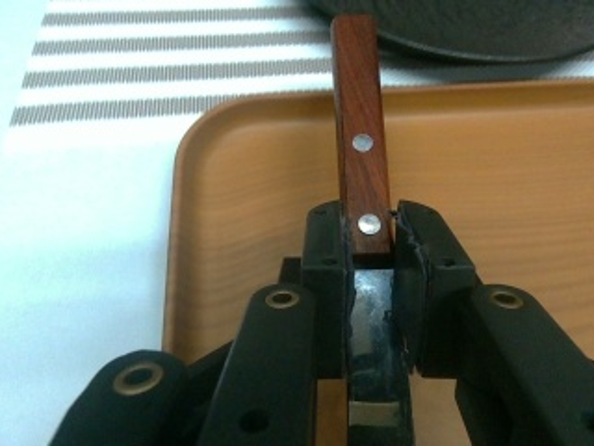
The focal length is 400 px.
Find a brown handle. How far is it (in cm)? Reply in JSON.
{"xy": [362, 181], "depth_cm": 10.0}
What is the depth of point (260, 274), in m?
0.141
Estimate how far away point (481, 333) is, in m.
0.066
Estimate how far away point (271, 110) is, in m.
0.171
